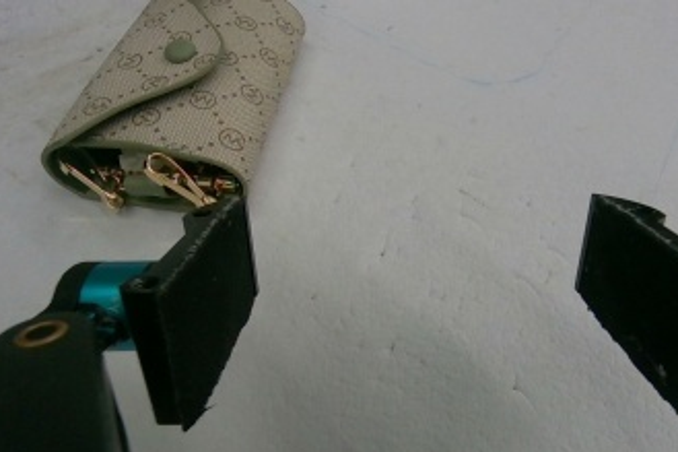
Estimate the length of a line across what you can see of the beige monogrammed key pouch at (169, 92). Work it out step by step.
True size ≈ 5.8 cm
Opposite edges: (102, 67), (267, 130)
Size in the image = sqrt((267 - 102)^2 + (130 - 67)^2) = 177 px
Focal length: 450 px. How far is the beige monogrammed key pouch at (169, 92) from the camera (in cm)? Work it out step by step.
Distance = focal length * true size / size in the image = 450 * 5.8 / 177 = 14.7 cm
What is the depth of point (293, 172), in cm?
16.8
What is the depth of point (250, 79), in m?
0.16
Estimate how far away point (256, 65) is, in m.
0.17
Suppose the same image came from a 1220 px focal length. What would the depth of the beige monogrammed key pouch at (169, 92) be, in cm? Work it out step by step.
Distance = focal length * true size / size in the image = 1220 * 5.8 / 177 = 40.0 cm
